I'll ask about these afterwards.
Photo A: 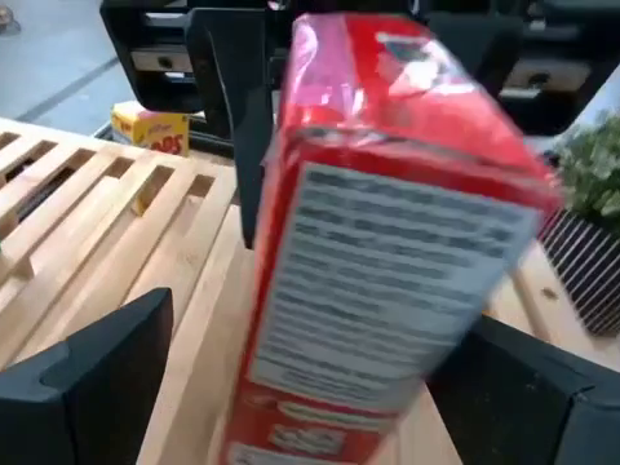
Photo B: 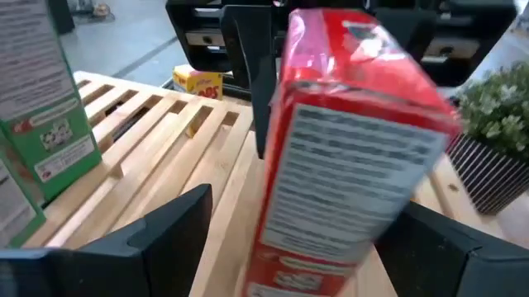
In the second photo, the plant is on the right.
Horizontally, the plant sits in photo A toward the right.
